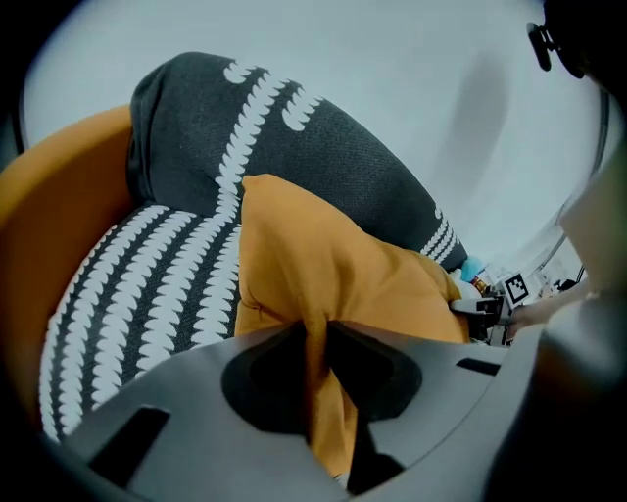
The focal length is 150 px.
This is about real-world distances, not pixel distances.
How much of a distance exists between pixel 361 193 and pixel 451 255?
1.827 ft

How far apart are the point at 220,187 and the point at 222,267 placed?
0.490 ft

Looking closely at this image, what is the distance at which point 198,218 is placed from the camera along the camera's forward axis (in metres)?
0.267

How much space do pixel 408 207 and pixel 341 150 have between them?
9.12 inches

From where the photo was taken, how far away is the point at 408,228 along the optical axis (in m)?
0.379

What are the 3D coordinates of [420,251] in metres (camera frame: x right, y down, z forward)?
(0.363, 0.004, 0.443)

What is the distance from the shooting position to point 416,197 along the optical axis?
0.341m

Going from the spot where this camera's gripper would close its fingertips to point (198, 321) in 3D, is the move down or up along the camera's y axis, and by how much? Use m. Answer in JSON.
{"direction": "down", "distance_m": 0.044}

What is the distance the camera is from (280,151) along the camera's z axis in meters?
0.225

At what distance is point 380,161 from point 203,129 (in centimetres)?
34.6

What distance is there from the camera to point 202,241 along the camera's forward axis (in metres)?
0.240

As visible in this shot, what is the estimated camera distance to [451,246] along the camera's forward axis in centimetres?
47.8

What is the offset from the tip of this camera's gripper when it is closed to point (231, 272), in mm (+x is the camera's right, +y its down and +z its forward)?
(-153, -16, 126)

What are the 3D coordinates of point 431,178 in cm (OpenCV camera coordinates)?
(36.3, -22.3, 36.3)

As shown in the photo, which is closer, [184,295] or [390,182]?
[184,295]

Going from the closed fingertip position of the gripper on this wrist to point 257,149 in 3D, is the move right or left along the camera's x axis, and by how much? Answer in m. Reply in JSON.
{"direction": "left", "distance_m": 0.107}

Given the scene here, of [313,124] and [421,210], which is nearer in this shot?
[313,124]

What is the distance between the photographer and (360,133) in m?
0.243

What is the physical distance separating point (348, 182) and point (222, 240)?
278 mm

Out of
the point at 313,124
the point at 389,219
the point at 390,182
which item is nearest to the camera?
the point at 313,124

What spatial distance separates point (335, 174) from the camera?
267mm

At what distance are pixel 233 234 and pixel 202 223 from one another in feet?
0.242

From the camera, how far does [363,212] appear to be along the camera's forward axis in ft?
1.066

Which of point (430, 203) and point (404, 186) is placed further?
point (430, 203)

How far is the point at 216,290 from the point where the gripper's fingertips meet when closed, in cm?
18.5

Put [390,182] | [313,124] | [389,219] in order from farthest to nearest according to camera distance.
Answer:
[389,219], [390,182], [313,124]

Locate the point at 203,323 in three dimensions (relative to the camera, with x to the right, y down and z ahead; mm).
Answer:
(-153, 100, 163)
